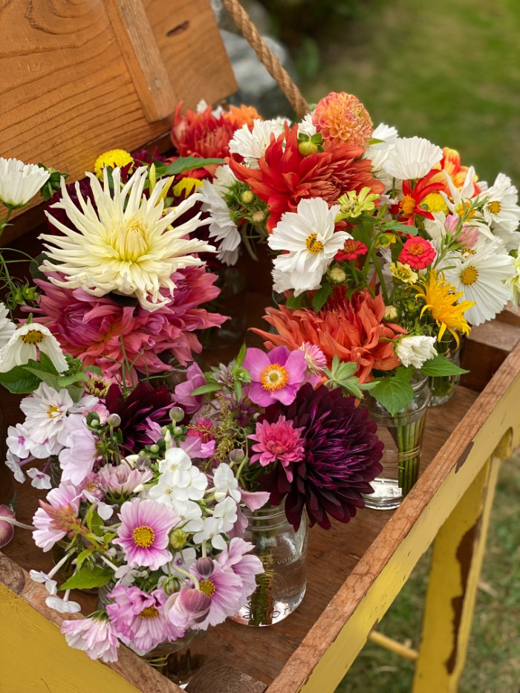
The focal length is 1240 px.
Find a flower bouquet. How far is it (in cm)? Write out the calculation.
Pixel: (284, 457)
Edge pixels: (270, 352), (295, 608)
Apparent span = sqrt((295 - 270)**2 + (608 - 352)**2) = 257 px
Physical span ~ 22.7 cm
Distance from the camera = focal length * physical span / apparent span = 1240 * 22.7 / 257 = 109.5 cm
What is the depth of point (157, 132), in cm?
152.1
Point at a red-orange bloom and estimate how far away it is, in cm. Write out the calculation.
Pixel: (340, 331)
Edge pixels: (264, 318), (404, 333)
Apparent span = sqrt((404 - 264)**2 + (333 - 318)**2) = 141 px
Physical span ~ 13.5 cm
Distance from the camera = focal length * physical span / apparent span = 1240 * 13.5 / 141 = 118.7 cm
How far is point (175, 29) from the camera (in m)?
1.599
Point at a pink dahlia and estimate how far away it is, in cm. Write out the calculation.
Pixel: (131, 324)
Edge pixels: (37, 321), (224, 319)
Apparent span = sqrt((224 - 37)**2 + (321 - 319)**2) = 187 px
Physical span ~ 17.7 cm
Distance from the camera = focal length * physical span / apparent span = 1240 * 17.7 / 187 = 117.4 cm
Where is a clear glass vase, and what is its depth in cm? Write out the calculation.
Pixel: (398, 447)
Edge pixels: (385, 509), (417, 373)
Apparent span = sqrt((417 - 385)**2 + (509 - 373)**2) = 140 px
Physical span ~ 14.3 cm
Distance from the camera = focal length * physical span / apparent span = 1240 * 14.3 / 140 = 126.7 cm
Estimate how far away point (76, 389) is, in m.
1.114
